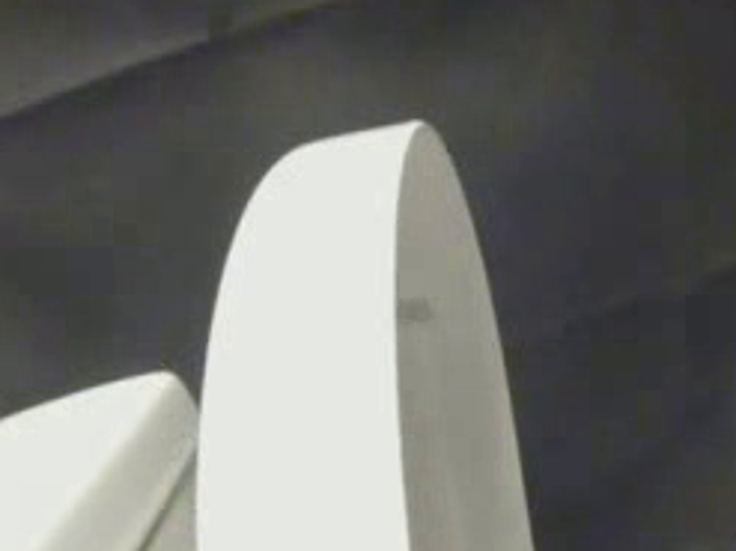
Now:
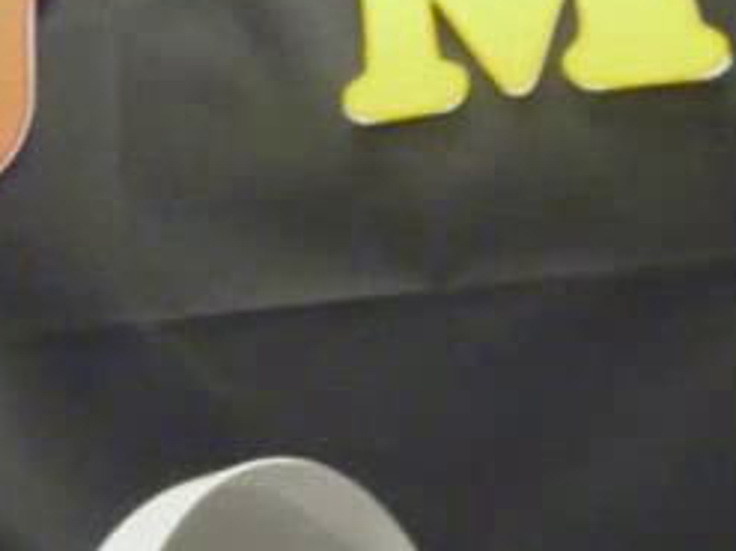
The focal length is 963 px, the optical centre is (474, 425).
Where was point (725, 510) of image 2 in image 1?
[580, 217]
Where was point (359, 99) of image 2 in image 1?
out of view
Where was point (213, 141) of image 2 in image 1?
out of view
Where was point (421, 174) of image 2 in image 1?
out of view
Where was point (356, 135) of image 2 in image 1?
out of view
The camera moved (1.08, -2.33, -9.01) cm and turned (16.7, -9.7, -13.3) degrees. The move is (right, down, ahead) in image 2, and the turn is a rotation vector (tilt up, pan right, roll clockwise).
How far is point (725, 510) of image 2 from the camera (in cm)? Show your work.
Match in image 1: (580, 217)
Lens distortion: too large to triangulate
Estimated depth ≈ 97.2 cm
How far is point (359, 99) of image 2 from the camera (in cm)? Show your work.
Match in image 1: out of view, so can't triangulate
Estimated depth ≈ 93.3 cm
